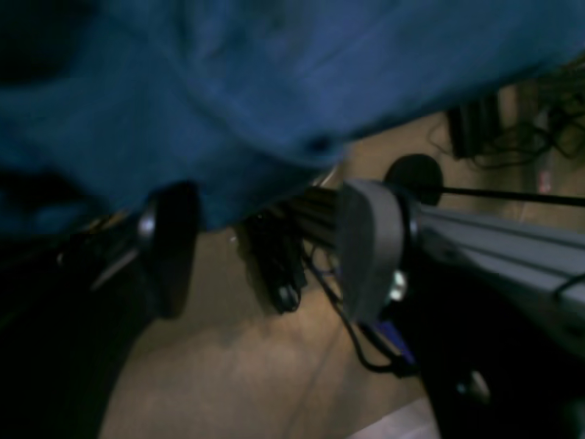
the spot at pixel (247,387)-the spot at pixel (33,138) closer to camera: spot at pixel (33,138)
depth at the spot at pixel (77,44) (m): 0.11
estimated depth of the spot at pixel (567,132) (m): 1.38
